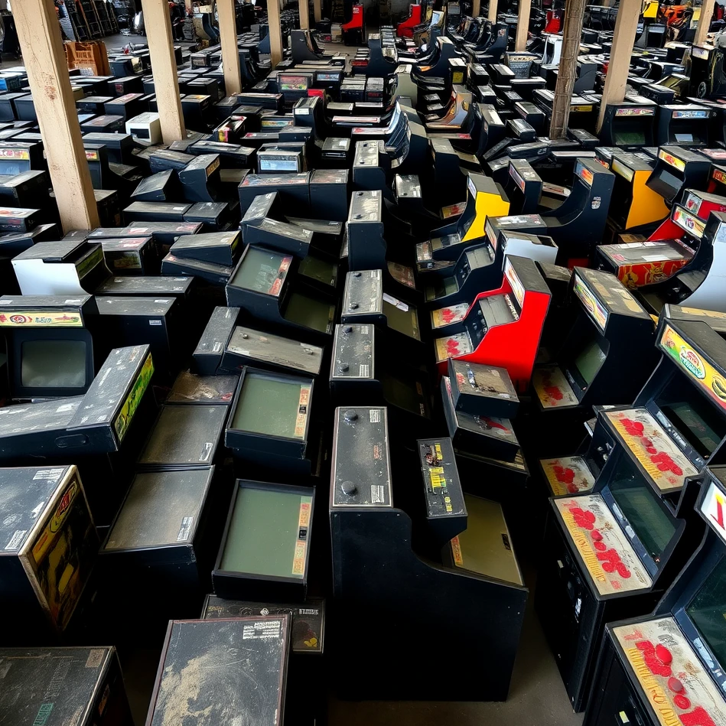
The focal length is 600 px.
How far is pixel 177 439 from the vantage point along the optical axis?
3.20 meters

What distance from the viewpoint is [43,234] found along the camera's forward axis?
15.7 feet

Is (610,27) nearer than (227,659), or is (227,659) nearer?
(227,659)

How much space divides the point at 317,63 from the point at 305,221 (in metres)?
8.83

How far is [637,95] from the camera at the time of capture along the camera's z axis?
8.20m

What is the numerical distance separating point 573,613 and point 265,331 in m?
2.46

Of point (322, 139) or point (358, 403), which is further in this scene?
point (322, 139)

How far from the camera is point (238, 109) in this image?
875 centimetres

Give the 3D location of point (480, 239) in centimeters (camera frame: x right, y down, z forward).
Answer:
(95, -101, 489)

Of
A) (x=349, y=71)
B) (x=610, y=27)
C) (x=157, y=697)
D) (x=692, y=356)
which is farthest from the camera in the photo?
(x=610, y=27)

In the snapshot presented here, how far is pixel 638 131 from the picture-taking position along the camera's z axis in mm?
7281

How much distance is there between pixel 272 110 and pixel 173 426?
22.7 feet

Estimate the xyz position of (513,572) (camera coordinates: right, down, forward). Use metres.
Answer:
(0.67, 0.94, 2.69)

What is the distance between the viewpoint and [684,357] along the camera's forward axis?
2541mm

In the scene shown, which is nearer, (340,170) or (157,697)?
(157,697)

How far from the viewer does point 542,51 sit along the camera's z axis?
15.4 m

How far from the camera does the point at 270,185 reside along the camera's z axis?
5350 mm

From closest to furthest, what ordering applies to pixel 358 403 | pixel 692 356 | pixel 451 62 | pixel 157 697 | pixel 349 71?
pixel 157 697 < pixel 692 356 < pixel 358 403 < pixel 451 62 < pixel 349 71

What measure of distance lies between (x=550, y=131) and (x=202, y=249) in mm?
5128

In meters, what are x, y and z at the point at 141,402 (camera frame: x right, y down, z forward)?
(-1.21, 0.21, 3.29)

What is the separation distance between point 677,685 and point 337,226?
14.0ft

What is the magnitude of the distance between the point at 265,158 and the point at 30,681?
4.94 meters

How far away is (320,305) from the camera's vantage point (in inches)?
177
